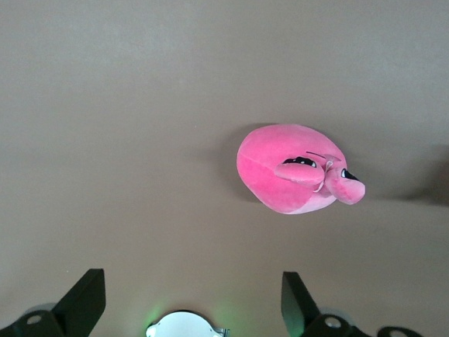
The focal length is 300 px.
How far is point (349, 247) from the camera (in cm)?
60.7
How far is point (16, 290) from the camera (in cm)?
72.2
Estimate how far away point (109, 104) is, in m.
0.562
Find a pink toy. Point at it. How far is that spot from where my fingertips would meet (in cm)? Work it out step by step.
Where the fingertips would meet: at (193, 290), depth ≈ 16.4 cm
Pink toy: at (291, 165), depth ≈ 40.0 cm
Forward = object depth - fingertip depth = 40.0 - 16.4 = 23.6 cm
Right of the fingertips ≈ 11.6 cm
Down from the fingertips ≈ -7.6 cm
Straight-line distance = √(forward² + right² + down²) = √(23.6² + 11.6² + (-7.6)²) = 27.4 cm
